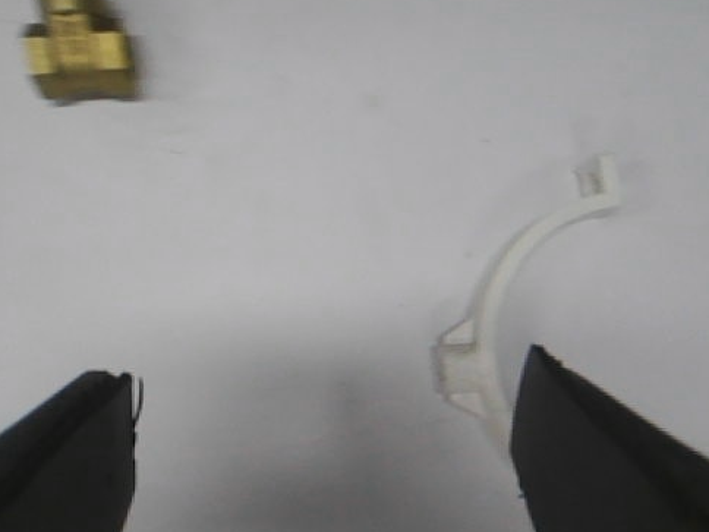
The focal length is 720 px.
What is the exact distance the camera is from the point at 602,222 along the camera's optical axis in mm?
276

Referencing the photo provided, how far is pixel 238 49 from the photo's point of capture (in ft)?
0.884

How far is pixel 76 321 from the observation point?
0.249 m

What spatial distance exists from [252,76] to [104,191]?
6.9 centimetres

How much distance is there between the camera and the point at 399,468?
255 mm

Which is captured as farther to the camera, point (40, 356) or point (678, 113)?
point (678, 113)

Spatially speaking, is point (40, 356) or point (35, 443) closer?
point (35, 443)

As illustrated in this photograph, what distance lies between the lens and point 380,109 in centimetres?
27.3

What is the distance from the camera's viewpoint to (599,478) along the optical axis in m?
0.094

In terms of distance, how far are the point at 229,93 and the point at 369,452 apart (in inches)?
5.55

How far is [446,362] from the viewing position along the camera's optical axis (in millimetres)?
261

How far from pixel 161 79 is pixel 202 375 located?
0.110m

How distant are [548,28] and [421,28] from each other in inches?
1.98

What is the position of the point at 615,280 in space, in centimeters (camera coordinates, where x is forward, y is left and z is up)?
(27.4, -9.7, -0.5)

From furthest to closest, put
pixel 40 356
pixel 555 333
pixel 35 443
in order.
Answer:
1. pixel 555 333
2. pixel 40 356
3. pixel 35 443

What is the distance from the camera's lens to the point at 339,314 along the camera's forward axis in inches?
10.25

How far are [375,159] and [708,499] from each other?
0.206m

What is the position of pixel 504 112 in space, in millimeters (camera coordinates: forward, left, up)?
(278, -58, 59)

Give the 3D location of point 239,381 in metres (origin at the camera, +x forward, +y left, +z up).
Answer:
(0.253, 0.041, -0.041)

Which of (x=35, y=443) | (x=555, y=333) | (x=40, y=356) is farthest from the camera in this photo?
(x=555, y=333)

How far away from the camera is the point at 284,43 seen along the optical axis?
0.272 meters

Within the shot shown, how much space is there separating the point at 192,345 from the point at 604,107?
18.0 centimetres
